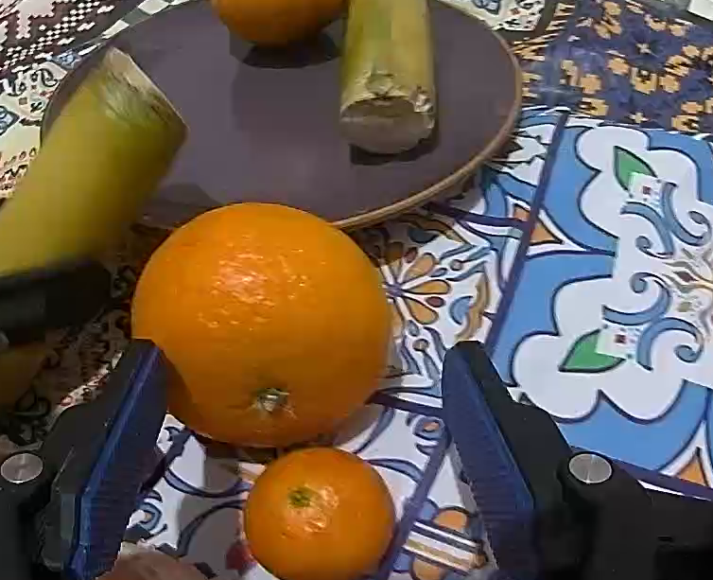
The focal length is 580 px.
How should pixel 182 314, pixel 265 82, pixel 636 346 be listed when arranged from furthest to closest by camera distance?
pixel 265 82
pixel 636 346
pixel 182 314

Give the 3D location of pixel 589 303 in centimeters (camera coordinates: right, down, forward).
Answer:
(6.9, 0.5, 16.4)

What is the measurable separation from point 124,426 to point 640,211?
168mm

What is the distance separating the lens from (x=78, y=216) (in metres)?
0.14

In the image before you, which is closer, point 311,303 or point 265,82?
point 311,303

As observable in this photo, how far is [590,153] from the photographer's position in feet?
0.63

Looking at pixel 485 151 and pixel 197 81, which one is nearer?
pixel 485 151

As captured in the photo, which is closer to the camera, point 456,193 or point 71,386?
point 71,386

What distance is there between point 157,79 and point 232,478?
0.18 meters

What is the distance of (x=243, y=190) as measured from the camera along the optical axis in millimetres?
197

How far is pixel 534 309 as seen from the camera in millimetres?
165

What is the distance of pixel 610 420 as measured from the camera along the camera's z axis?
14.3 centimetres

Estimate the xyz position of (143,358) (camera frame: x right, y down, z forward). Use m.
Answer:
(-0.041, 0.014, 0.109)

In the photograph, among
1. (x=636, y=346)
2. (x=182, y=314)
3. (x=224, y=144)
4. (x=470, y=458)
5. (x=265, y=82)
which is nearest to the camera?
(x=470, y=458)

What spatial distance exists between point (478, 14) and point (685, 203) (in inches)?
6.03

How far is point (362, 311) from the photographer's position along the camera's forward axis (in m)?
0.13

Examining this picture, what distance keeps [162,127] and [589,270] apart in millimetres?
130

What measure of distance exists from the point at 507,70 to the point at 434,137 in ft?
0.15

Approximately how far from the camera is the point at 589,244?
175 millimetres

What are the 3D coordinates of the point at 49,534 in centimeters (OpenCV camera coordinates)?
(-3.9, 3.4, 6.5)

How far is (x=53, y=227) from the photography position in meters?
0.14

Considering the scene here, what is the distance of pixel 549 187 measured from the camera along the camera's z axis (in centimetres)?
18.7

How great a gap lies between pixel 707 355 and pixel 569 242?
5.7cm
